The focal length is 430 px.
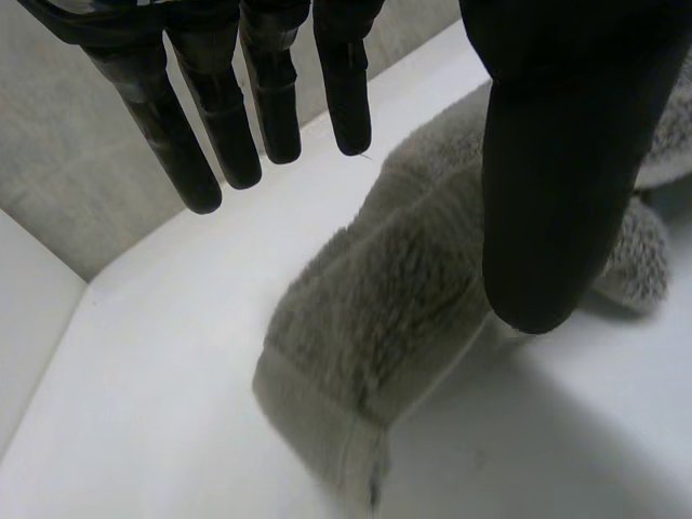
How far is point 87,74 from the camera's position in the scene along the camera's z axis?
0.529 m

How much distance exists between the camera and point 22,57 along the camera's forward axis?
0.504 metres

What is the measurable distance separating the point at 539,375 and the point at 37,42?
2.096ft

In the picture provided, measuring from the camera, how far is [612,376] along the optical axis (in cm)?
13.6

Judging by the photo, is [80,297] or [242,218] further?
[80,297]

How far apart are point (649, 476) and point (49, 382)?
0.463 metres

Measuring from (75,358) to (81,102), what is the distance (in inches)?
13.25

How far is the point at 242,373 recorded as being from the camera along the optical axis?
23.9 cm

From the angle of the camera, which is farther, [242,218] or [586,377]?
[242,218]

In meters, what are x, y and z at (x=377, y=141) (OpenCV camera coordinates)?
(0.030, -0.118, 0.410)

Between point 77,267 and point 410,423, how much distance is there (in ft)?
2.030

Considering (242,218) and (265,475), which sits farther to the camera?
(242,218)

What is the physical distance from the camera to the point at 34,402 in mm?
377

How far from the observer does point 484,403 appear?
150 mm

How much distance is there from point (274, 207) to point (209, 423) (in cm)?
24.5

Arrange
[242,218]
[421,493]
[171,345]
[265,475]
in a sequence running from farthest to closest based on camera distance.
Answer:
[242,218], [171,345], [265,475], [421,493]

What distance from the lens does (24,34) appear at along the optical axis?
49.6cm

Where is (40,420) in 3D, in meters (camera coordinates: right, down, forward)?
(-0.249, 0.128, 0.341)

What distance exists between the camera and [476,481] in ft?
0.433

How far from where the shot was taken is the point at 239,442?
0.200 m

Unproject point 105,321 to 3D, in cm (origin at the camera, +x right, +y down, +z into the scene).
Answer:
(-25.1, 6.1, 43.8)

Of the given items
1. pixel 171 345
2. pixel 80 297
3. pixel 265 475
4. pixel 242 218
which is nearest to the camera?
pixel 265 475
